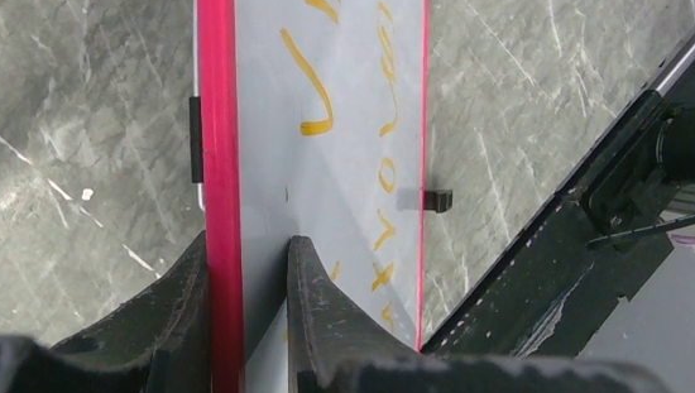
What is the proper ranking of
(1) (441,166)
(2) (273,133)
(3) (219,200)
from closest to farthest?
(3) (219,200)
(2) (273,133)
(1) (441,166)

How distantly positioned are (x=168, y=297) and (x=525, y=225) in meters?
0.393

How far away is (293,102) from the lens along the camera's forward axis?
0.473 ft

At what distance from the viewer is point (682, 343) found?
547 mm

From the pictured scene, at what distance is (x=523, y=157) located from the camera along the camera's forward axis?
43.9 centimetres

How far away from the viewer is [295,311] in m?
0.094

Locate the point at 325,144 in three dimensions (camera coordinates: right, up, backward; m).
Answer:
(-0.007, 0.016, -0.168)

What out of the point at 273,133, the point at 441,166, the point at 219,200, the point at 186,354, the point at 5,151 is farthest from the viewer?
the point at 441,166

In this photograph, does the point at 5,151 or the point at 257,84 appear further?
the point at 5,151

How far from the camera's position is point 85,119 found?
298mm

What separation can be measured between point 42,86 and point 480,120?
0.298 meters

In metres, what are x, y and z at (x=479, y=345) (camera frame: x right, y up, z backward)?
(0.102, -0.117, -0.446)

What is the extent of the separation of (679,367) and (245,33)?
1.891 feet

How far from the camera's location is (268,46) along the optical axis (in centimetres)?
12.8

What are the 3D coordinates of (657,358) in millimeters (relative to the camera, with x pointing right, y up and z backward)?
(279, -147, -534)

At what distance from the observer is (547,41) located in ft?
1.414

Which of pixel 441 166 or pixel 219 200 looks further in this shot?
pixel 441 166

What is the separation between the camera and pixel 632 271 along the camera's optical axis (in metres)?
0.502

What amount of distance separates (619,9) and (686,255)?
0.232m

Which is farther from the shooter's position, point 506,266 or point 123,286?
point 506,266

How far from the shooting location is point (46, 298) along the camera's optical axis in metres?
0.304

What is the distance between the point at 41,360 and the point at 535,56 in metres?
0.441

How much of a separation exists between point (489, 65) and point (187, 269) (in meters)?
0.350
